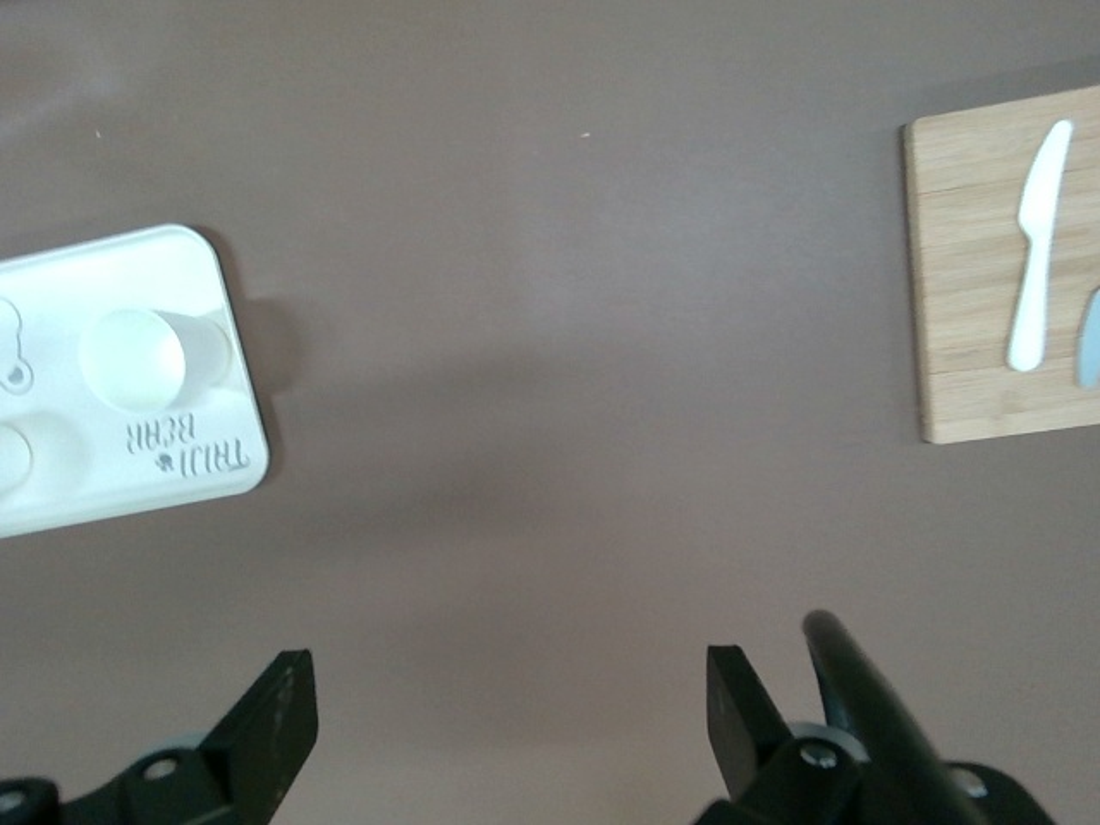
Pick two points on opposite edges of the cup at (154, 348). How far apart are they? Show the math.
Actual size: about 7.3 cm
Opposite edges: (154, 310), (154, 411)
Apparent size = 411 - 310 = 101 px
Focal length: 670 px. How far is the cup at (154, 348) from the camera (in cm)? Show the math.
Depth = focal length * actual size / apparent size = 670 * 7.3 / 101 = 48.4 cm
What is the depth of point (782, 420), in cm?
52.2
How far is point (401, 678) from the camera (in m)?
0.584
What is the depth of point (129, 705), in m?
0.608
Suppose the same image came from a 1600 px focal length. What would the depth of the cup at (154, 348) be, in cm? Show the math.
Depth = focal length * actual size / apparent size = 1600 * 7.3 / 101 = 115.6 cm
